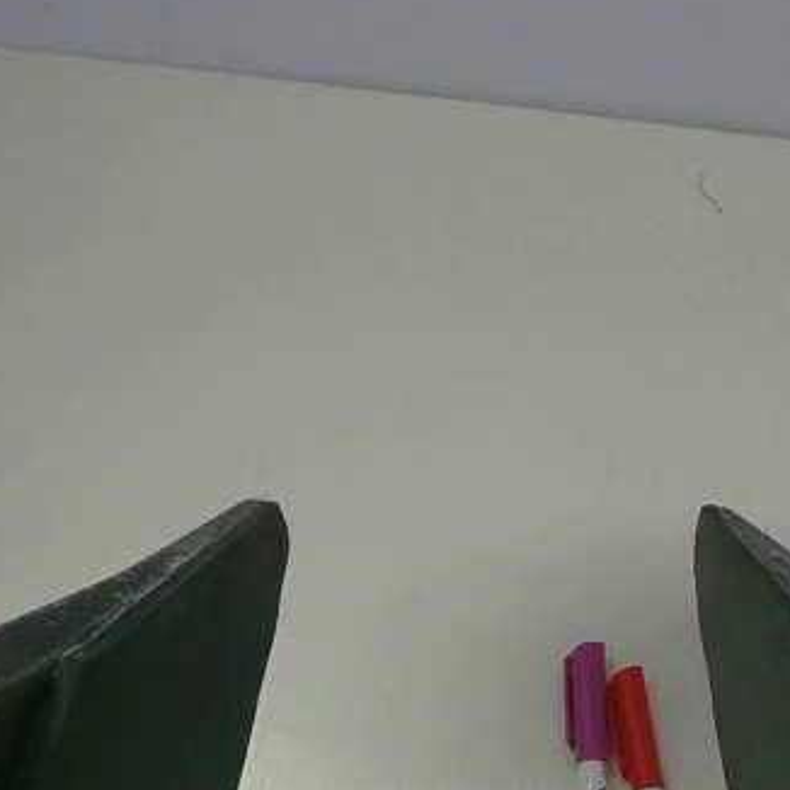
**How much farther forward along the gripper's pointing direction is the red-capped pen at (628, 687) than the fingertips in inches?**
Close to 2.3 inches.

**How much farther forward along the gripper's pointing direction is the purple pen at (585, 670) than the fingertips in inches?**
Close to 2.5 inches.

**I need to line up with the red-capped pen at (628, 687). How far sideways in inches?**
Roughly 1.3 inches right.

**Is the gripper more to the left than the purple pen at (585, 670) is? Write 1 for yes and 0 for no.**
1

